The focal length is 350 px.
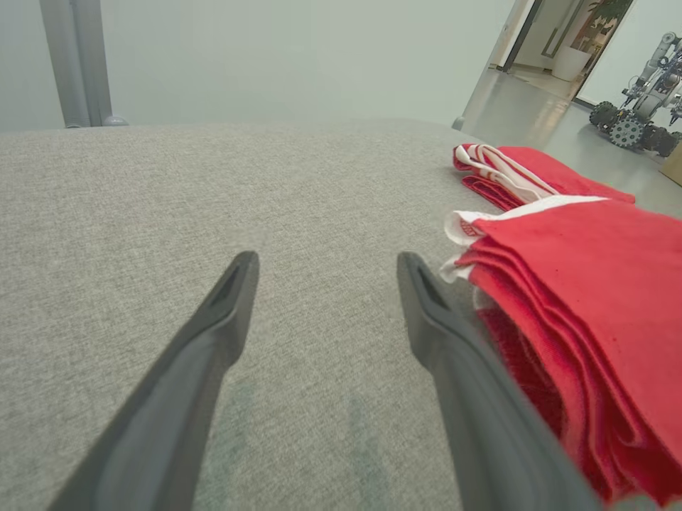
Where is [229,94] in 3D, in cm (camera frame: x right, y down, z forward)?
(-20.4, -29.8, 63.1)

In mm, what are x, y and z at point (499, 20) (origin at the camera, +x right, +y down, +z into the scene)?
(374, -554, 822)

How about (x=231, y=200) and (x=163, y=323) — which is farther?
(x=231, y=200)

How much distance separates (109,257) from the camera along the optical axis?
0.493 feet

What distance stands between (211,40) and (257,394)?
611mm

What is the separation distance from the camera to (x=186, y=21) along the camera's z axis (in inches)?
20.16

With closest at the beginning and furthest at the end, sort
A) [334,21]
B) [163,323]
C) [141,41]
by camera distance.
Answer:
[163,323], [141,41], [334,21]

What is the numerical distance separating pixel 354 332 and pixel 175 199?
0.123m

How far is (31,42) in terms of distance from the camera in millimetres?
418

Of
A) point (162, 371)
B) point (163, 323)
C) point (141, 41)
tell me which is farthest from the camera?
point (141, 41)

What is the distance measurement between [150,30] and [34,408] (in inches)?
23.11

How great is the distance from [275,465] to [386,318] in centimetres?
8.7

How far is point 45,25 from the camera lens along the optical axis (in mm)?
413

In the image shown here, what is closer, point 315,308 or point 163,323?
point 163,323

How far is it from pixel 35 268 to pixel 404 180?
0.854ft

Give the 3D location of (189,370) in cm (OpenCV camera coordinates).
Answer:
(-3.1, 2.3, 7.0)

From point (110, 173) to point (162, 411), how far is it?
0.181 metres

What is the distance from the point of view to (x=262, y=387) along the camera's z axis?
0.438ft

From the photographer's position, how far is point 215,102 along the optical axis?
62.6 centimetres

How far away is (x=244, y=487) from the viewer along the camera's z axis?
0.358 feet

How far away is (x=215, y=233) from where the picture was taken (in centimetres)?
18.3

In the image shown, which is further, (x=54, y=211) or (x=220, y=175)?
(x=220, y=175)

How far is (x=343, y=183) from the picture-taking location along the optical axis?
0.273 meters
